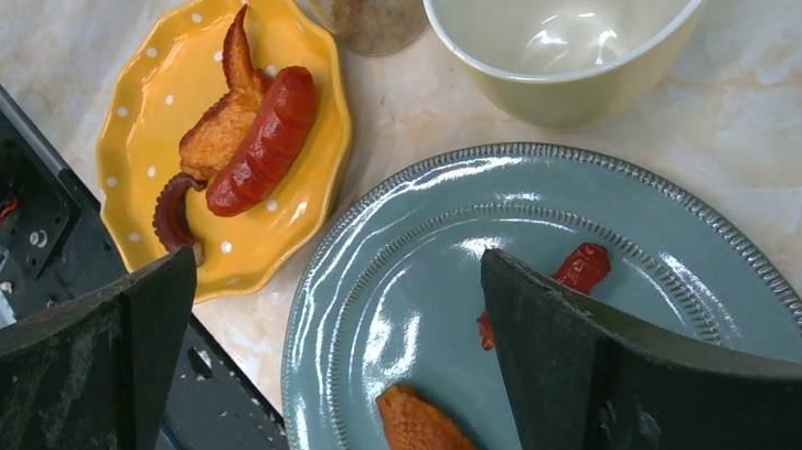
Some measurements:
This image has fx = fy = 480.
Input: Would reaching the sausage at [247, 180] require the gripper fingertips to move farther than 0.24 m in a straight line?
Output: no
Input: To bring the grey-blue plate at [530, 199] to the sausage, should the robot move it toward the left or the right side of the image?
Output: left
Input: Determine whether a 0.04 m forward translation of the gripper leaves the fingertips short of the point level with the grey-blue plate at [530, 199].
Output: yes
